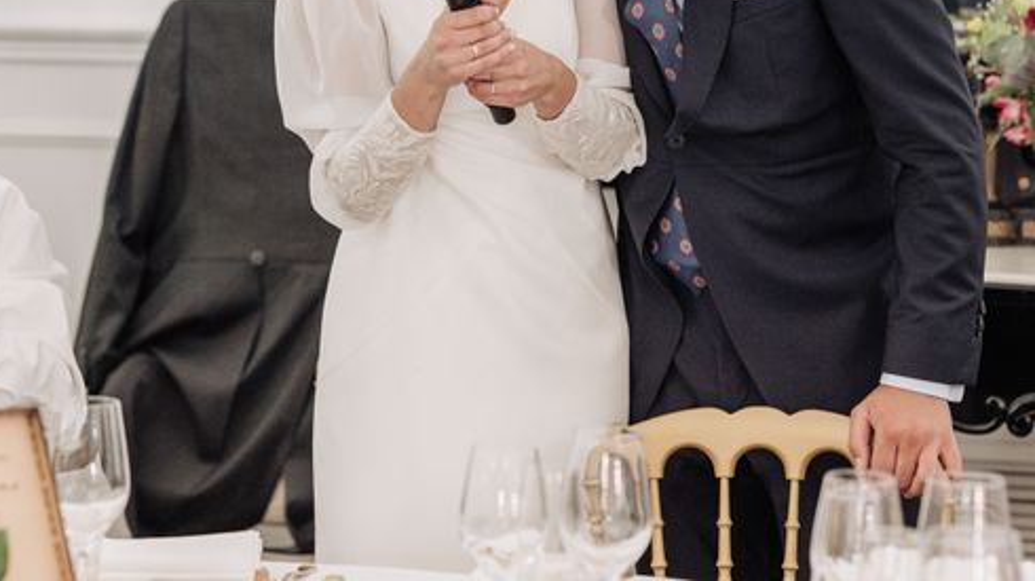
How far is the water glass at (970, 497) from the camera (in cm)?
234.2
